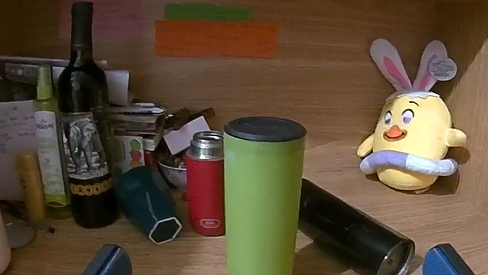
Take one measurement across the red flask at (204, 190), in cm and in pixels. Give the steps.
True size ≈ 13.5 cm
Opposite edges: (203, 131), (205, 235)
Apparent size = √((205 - 203)² + (235 - 131)²) = 104 px
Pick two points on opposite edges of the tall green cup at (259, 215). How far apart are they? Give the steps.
True size ≈ 6.1 cm
Opposite edges: (225, 213), (297, 218)
Apparent size = √((297 - 225)² + (218 - 213)²) = 72 px
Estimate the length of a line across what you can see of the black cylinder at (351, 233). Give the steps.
True size ≈ 5.8 cm
Opposite edges: (338, 256), (363, 213)
Apparent size = √((363 - 338)² + (256 - 213)²) = 50 px
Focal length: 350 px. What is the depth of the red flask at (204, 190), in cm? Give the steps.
Distance from the camera = focal length × true size / apparent size = 350 × 13.5 / 104 = 45.4 cm
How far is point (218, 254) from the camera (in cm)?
41.1
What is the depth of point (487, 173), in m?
0.517
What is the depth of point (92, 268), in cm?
8.6
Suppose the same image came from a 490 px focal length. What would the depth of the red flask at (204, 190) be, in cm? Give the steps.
Distance from the camera = focal length × true size / apparent size = 490 × 13.5 / 104 = 63.6 cm
